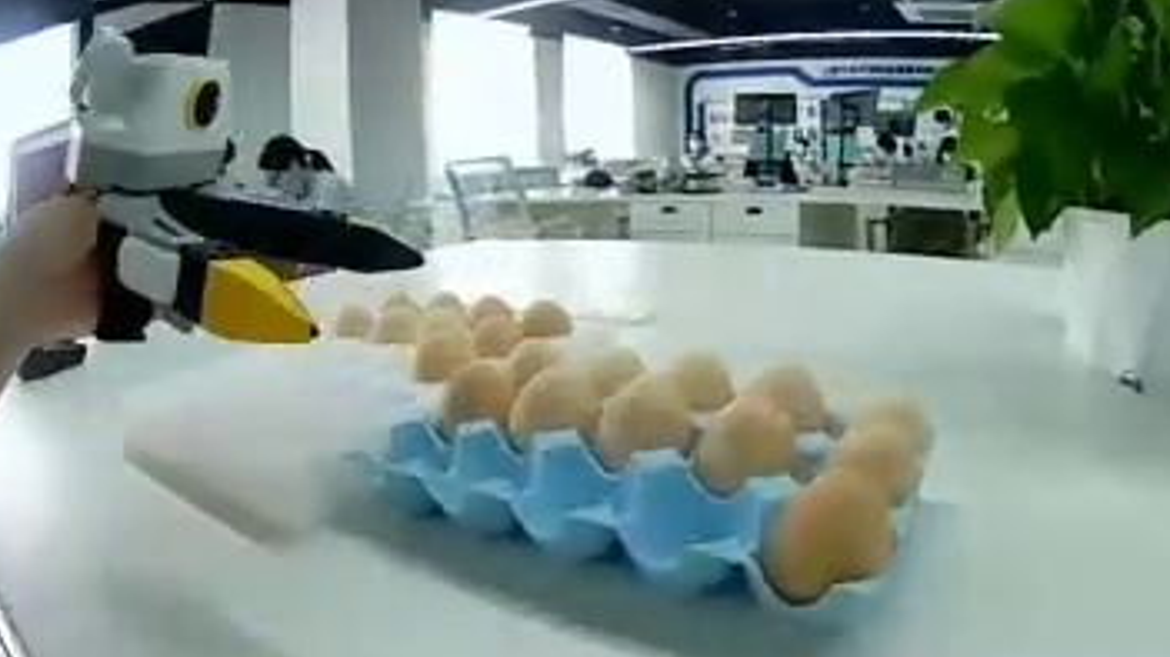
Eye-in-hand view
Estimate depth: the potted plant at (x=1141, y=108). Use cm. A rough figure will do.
38 cm

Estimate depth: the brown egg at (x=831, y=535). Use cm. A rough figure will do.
21 cm

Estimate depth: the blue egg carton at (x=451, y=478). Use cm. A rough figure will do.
27 cm

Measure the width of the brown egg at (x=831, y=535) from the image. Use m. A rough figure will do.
0.04 m

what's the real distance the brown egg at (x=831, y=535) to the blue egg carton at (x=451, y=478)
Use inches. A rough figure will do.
6 in

